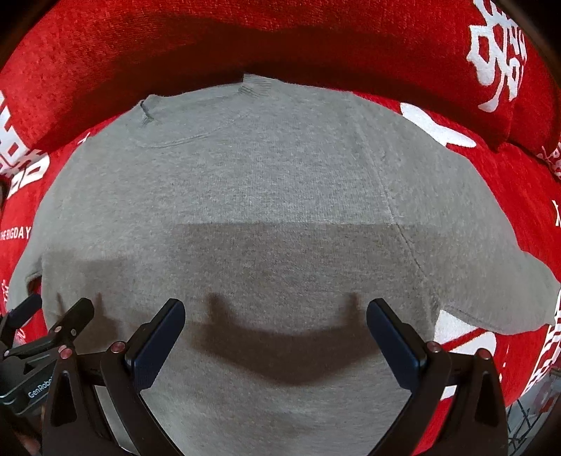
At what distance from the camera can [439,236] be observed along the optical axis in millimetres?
151

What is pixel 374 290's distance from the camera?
146 millimetres

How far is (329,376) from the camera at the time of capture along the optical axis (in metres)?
0.133

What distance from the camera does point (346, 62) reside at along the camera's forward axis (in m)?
0.148

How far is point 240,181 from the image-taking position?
0.166m

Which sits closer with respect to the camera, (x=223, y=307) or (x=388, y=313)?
(x=388, y=313)

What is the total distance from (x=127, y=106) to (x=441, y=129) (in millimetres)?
420

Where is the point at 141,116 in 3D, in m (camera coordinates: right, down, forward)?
(-0.153, -0.139, 0.182)

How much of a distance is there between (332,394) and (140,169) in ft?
0.846

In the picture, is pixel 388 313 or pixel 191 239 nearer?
pixel 388 313

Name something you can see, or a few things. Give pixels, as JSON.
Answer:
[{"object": "red sofa cover", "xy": [508, 182]}]

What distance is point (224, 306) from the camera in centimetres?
14.8

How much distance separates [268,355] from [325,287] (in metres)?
0.064

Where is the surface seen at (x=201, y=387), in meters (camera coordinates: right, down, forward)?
(-0.058, 0.117, 0.131)

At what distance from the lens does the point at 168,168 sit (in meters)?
0.170

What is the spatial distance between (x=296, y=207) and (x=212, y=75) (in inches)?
7.09

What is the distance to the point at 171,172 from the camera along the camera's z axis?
169 mm

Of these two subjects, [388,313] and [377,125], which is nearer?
[388,313]
